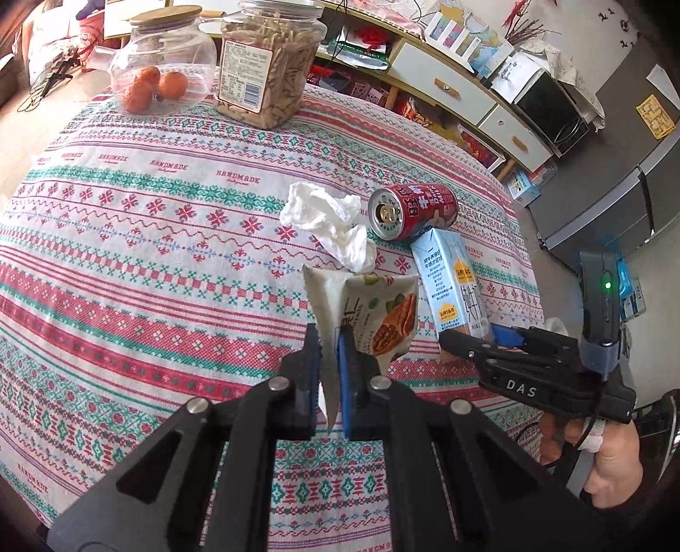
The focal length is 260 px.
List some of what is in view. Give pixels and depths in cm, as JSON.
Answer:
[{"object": "patterned tablecloth", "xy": [149, 263], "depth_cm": 15.8}, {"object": "pecan snack packet", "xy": [374, 316], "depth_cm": 14.2}]

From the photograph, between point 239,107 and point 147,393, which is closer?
point 147,393

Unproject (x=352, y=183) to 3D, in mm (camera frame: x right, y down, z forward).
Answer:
(24, -89, 264)

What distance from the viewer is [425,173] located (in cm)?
32.6

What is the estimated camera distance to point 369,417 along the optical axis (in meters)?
0.068

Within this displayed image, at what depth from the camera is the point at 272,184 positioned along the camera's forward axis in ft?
0.732

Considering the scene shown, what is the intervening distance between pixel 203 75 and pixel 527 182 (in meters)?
1.597

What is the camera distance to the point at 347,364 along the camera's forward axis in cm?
9.0

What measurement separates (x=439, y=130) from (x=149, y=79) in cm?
105.3

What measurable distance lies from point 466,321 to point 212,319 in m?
0.194

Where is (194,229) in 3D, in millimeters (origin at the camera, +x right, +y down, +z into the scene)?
(-104, -30, 181)

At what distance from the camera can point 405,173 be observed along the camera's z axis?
30.9 centimetres

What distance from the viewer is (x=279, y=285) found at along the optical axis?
187 mm

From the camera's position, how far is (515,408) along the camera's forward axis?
0.217 meters

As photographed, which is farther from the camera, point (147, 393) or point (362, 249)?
point (362, 249)

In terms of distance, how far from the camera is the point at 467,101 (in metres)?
0.817

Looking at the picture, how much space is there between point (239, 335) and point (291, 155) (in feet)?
0.593

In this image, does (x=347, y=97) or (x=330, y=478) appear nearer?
(x=330, y=478)
